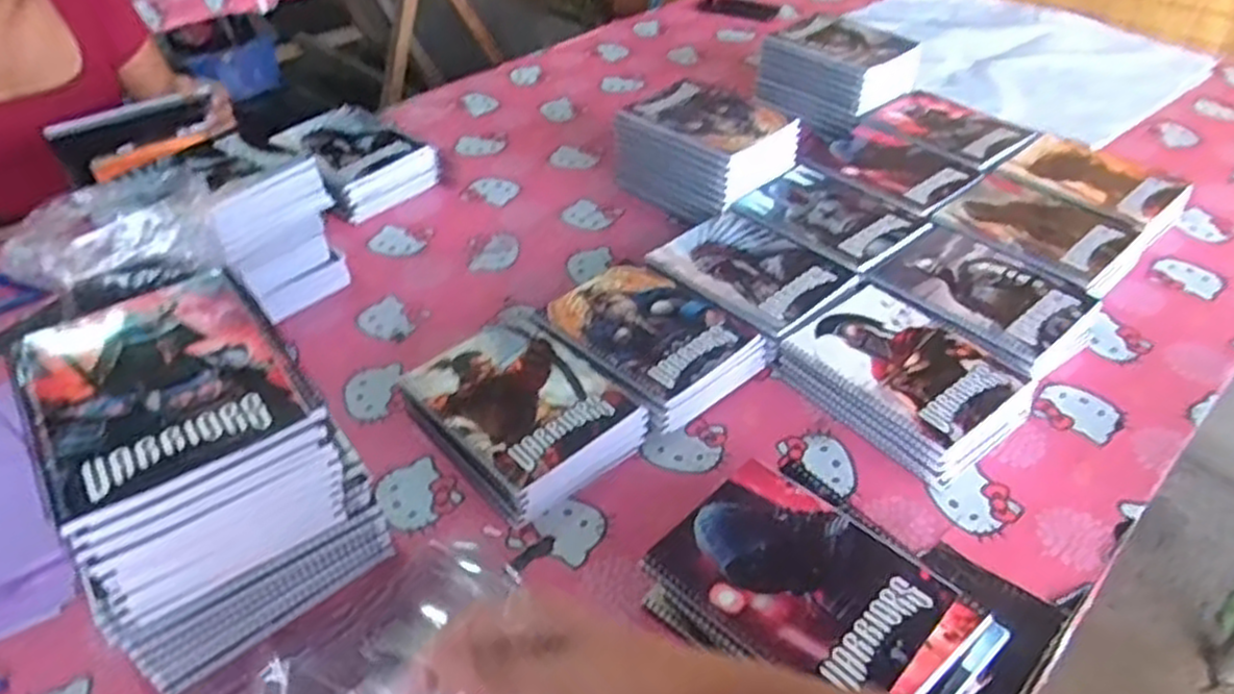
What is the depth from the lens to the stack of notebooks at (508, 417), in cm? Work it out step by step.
Edge pixels: (464, 339), (594, 478)
Physical size across the line of sight: about 19.0 cm
Apparent size = sqrt((594 - 464)^2 + (478 - 339)^2) = 190 px
Focal length: about 810 px
Depth = focal length * physical size / apparent size = 810 * 19.0 / 190 = 81.0 cm
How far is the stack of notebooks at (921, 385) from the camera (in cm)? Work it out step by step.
Edge pixels: (818, 313), (1002, 441)
Physical size across the line of sight: about 23.0 cm
Apparent size = sqrt((1002 - 818)^2 + (441 - 313)^2) = 224 px
Depth = focal length * physical size / apparent size = 810 * 23.0 / 224 = 83.2 cm
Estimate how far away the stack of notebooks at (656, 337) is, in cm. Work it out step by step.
Edge pixels: (594, 276), (725, 396)
Physical size across the line of sight: about 19.3 cm
Apparent size = sqrt((725 - 594)^2 + (396 - 276)^2) = 178 px
Depth = focal length * physical size / apparent size = 810 * 19.3 / 178 = 87.8 cm
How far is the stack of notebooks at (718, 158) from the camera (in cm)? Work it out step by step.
Edge pixels: (616, 150), (797, 150)
Physical size across the line of sight: about 25.0 cm
Apparent size = 797 - 616 = 181 px
Depth = focal length * physical size / apparent size = 810 * 25.0 / 181 = 111.9 cm
